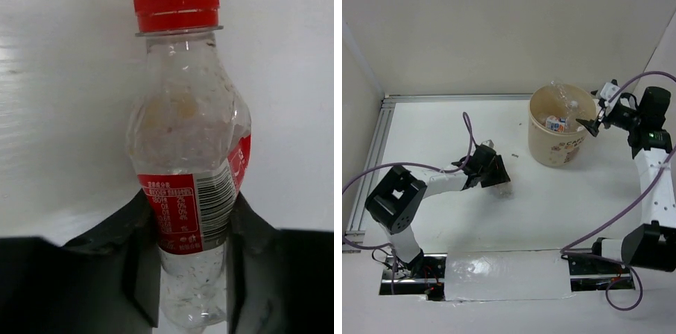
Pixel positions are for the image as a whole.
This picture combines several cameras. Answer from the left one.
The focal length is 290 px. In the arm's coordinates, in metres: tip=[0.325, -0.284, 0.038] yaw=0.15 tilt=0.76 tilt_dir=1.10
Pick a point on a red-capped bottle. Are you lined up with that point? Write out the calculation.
Red-capped bottle: pixel (187, 141)
Going straight down, the gripper lands at: (179, 176)
Gap right in the picture ≈ -0.021 m (as if seen from straight overhead; perspective puts the point's pixel right of the landing spot)
Gap up in the picture ≈ 0.036 m
Picture right, in the arm's axes = (cos(yaw), sin(yaw)) = (cos(0.15), sin(0.15)) = (0.989, 0.149)
Picture up, in the arm's axes = (-sin(yaw), cos(yaw)) = (-0.149, 0.989)
Move = gap right × picture right + gap up × picture up = -0.021 × (0.989, 0.149) + 0.036 × (-0.149, 0.989) = (-0.026, 0.032) m
Target = tip + move = (0.325, -0.284) + (-0.026, 0.032) = (0.299, -0.252) m
Length of the move = √((-0.026)² + 0.032²) = 0.041 m
Lined up (within 0.02 m)? 0.041 ≥ 0.02, so no
